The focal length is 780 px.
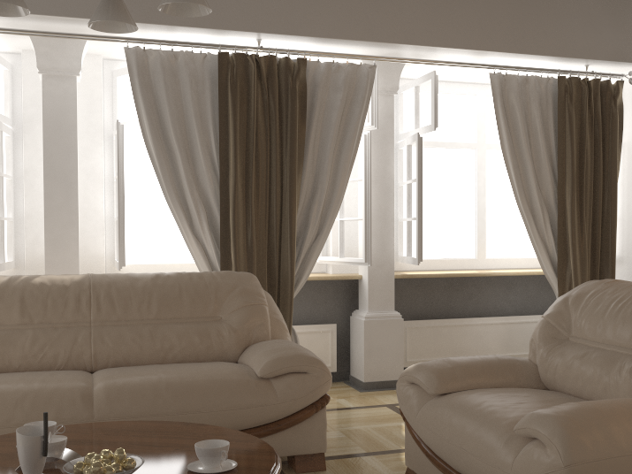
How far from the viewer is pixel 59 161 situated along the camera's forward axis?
4940 millimetres

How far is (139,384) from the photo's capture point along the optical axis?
3417 mm

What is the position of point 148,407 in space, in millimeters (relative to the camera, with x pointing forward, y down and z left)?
(3365, 726, 715)

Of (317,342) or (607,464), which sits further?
(317,342)

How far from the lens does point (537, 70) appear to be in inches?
212

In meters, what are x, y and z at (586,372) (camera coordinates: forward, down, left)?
(2.92, 0.51, -1.03)

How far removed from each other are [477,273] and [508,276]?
48cm

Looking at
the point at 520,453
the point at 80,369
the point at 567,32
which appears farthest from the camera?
the point at 567,32

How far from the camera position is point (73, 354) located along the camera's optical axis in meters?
3.79

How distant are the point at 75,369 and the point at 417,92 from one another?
3.18m

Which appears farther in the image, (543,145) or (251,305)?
(543,145)

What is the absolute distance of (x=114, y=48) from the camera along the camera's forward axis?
5160mm

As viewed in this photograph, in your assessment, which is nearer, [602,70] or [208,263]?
[208,263]

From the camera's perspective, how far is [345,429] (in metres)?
4.38

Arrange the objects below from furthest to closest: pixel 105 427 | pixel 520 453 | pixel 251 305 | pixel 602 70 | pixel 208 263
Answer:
pixel 602 70 > pixel 208 263 > pixel 251 305 > pixel 105 427 > pixel 520 453

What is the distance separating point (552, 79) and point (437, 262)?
1640mm

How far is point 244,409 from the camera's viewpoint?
3.48 meters

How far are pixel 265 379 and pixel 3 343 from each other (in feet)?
4.06

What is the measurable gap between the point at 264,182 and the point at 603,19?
8.71 feet

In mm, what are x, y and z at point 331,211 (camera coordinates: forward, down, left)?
(5043, -161, -98)

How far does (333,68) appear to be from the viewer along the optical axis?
5053mm

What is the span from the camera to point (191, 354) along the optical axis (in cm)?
394

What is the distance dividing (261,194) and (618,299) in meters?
2.45
